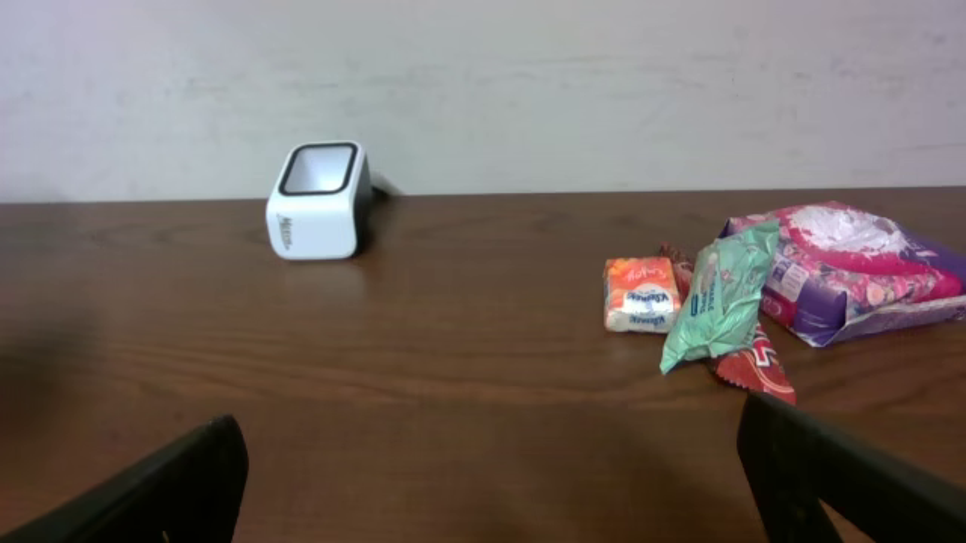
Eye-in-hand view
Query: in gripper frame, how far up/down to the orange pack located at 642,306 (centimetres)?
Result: down 10.4 centimetres
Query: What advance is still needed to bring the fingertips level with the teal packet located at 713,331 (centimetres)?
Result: approximately 19.6 centimetres
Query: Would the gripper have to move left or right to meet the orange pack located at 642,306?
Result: right
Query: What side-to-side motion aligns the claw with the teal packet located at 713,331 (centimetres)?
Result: right 14.8 centimetres
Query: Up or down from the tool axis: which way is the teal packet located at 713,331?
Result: down
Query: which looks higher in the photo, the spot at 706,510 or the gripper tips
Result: the gripper tips
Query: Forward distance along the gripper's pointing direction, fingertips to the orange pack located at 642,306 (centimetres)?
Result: approximately 24.6 centimetres
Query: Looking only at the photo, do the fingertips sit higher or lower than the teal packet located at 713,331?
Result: lower
